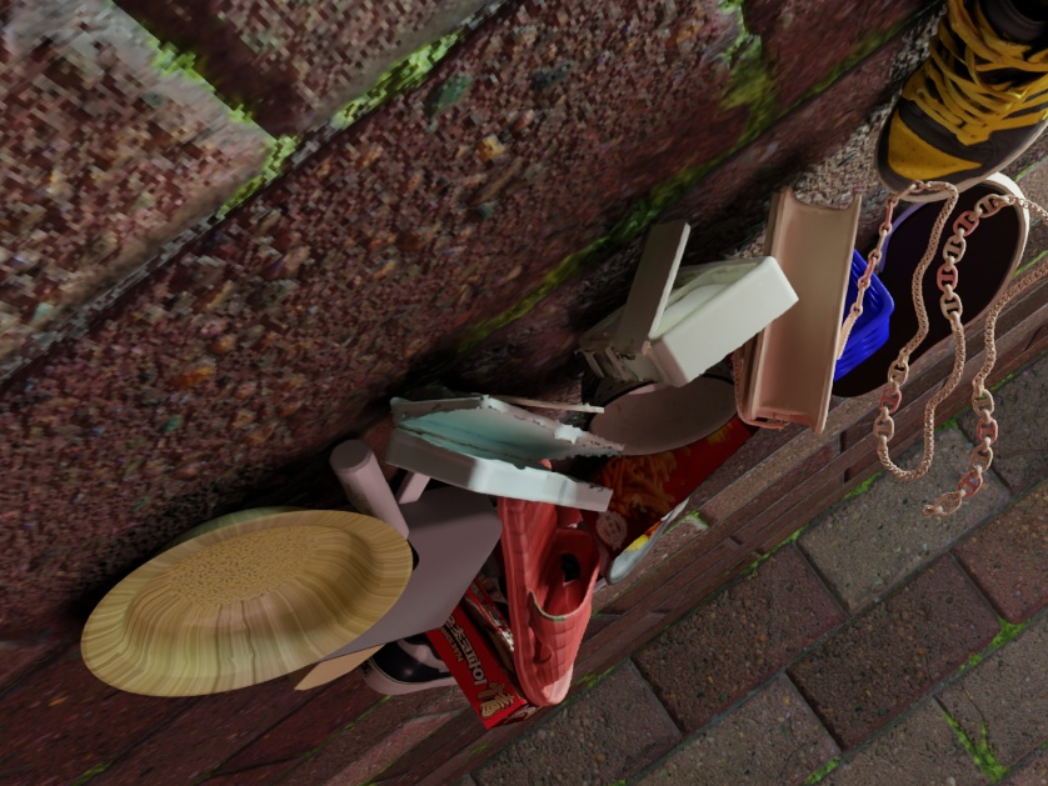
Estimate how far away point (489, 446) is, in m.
0.683
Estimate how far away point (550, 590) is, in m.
0.897
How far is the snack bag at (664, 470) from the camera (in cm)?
91.1
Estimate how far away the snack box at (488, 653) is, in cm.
101.5
